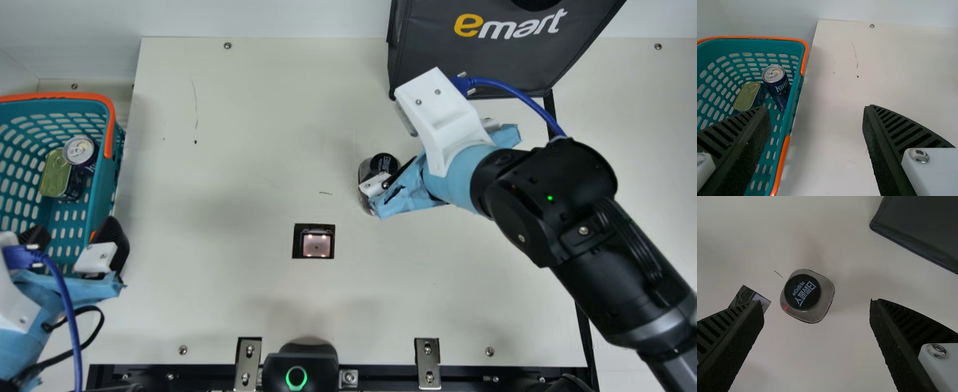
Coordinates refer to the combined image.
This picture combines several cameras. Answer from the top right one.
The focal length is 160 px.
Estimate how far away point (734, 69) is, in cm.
46.2
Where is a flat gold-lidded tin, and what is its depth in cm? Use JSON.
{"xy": [748, 96], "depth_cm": 46.9}
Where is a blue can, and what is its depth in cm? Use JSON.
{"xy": [776, 87], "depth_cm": 37.4}
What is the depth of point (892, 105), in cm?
34.2
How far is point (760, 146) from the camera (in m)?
0.102
